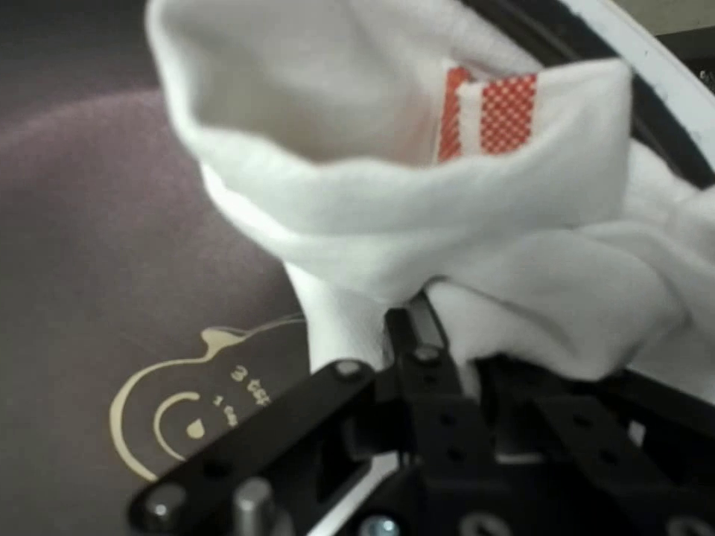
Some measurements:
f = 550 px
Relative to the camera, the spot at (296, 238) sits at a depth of 14 centimeters.
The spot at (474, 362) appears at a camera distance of 14 centimeters.
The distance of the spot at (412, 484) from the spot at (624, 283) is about 8 centimeters.
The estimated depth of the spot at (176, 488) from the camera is 8 centimeters.
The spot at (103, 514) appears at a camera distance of 21 centimeters.
